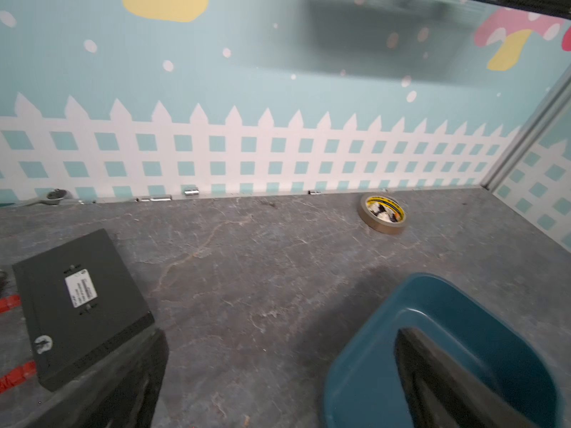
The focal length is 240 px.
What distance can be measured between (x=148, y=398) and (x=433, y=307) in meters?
0.371

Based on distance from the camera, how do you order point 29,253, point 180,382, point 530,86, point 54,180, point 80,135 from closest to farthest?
point 180,382, point 29,253, point 80,135, point 54,180, point 530,86

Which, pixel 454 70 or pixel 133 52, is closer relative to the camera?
pixel 133 52

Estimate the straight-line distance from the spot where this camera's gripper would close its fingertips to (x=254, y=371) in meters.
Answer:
0.209

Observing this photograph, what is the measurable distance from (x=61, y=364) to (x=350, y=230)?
1.402ft

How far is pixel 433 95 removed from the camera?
507 mm

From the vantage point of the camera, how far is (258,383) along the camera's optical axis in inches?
10.26

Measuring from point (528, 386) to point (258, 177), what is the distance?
1.550 ft

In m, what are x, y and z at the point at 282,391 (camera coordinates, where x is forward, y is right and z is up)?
(0.260, -0.003, -0.177)

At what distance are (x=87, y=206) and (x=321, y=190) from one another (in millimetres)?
462

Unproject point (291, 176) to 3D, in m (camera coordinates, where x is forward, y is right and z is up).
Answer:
(0.529, 0.013, 0.080)

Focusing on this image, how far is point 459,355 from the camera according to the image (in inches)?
12.75

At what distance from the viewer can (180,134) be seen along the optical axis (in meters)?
0.411

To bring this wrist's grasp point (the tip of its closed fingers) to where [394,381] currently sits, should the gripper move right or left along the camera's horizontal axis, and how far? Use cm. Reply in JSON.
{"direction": "right", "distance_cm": 12.8}

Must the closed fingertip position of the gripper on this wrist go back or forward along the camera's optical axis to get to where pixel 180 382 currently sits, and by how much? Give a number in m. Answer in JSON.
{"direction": "forward", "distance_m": 0.152}

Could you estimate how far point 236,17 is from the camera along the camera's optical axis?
334 mm

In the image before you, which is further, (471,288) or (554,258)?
(554,258)

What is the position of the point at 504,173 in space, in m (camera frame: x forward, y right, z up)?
(0.687, 0.611, 0.108)

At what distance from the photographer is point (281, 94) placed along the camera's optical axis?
41.8cm

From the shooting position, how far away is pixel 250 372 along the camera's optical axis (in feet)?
0.876

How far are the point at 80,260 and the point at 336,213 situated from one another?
41.7 cm

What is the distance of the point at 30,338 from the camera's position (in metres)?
0.228

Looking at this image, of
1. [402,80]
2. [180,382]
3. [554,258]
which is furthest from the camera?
[554,258]

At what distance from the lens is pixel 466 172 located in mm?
684

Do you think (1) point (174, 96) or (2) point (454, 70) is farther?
(2) point (454, 70)

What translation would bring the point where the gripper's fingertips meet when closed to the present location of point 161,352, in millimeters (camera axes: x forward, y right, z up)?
(-2, -46, -4)

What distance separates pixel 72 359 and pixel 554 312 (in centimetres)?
66.5
